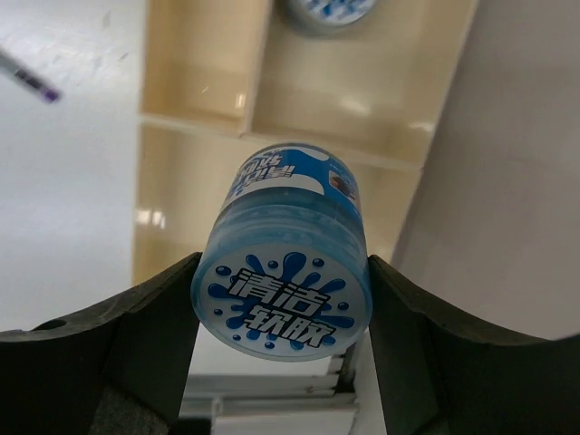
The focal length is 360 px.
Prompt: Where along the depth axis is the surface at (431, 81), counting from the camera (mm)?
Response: 294mm.

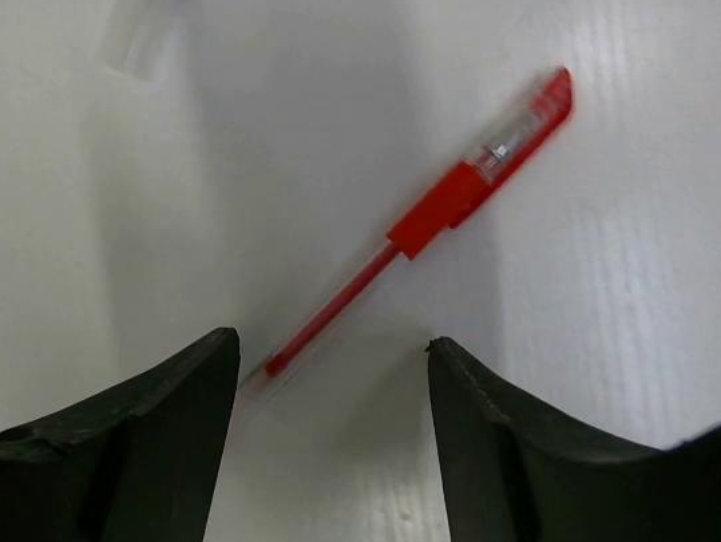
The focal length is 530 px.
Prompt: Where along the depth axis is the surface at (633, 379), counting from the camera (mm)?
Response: 153mm.

